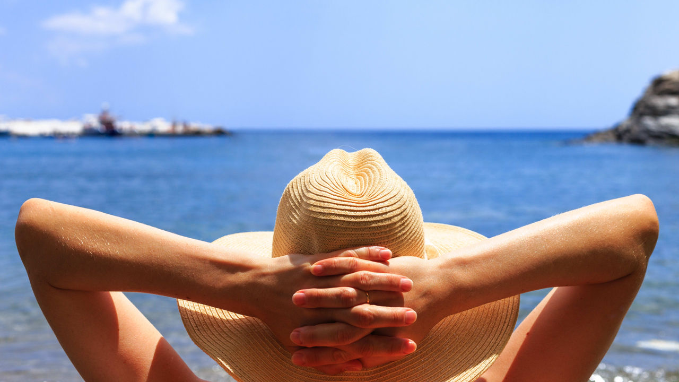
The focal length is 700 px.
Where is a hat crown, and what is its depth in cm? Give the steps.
Location: (349, 208)
Edge pixels: (278, 210), (418, 206)
Size in pixels = sqrt((418 - 278)**2 + (210 - 206)**2) = 140 px
Real size ~ 16.5 cm
Depth = focal length * real size / size in pixels = 700 * 16.5 / 140 = 82.5 cm
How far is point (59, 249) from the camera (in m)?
0.74
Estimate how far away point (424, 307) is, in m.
0.78
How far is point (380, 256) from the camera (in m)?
0.78
